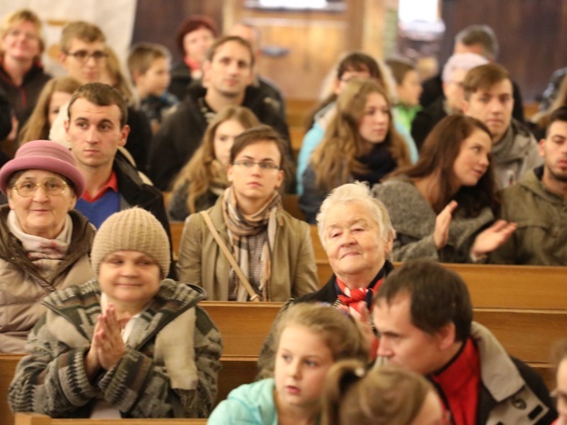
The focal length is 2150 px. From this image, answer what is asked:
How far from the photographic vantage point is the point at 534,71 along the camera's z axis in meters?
25.0

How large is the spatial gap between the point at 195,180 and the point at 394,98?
292 centimetres

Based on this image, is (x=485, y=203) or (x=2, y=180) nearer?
(x=2, y=180)

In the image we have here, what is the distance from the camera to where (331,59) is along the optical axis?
23346mm

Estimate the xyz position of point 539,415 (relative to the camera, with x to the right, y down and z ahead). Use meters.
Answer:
(0.69, 0.55, 5.79)

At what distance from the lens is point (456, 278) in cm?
577

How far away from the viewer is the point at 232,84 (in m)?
12.6

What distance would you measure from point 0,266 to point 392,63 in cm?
1005

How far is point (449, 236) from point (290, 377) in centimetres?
446

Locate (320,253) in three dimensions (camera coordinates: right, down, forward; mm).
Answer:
(178, 201, 10466)

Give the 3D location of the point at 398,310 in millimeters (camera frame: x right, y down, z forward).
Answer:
(304, 260, 5686)

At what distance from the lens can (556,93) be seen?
15.5m

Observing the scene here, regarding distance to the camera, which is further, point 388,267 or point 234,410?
point 388,267

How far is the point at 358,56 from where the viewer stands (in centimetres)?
1360

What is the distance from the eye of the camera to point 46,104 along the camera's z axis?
11.1 metres

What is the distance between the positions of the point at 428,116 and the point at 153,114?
2.74 metres

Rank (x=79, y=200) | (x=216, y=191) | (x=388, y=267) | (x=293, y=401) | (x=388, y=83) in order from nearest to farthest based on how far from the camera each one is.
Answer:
(x=293, y=401), (x=388, y=267), (x=79, y=200), (x=216, y=191), (x=388, y=83)

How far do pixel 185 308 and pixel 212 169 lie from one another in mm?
4084

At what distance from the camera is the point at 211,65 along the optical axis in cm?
1281

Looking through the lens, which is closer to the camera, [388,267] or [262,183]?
[388,267]

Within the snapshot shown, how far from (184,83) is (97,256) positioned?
36.3 ft

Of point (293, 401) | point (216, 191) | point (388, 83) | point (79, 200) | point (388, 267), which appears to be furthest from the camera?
point (388, 83)

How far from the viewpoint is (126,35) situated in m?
19.4
